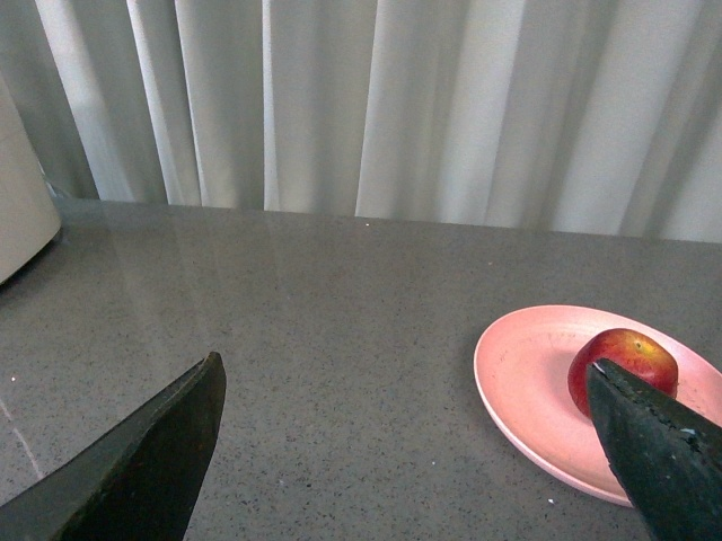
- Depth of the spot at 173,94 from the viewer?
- 67.0cm
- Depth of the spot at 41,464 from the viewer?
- 35.2cm
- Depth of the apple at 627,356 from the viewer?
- 35.7cm
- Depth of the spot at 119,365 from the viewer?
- 44.6cm
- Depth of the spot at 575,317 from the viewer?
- 48.9cm
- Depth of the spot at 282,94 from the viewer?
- 63.7cm
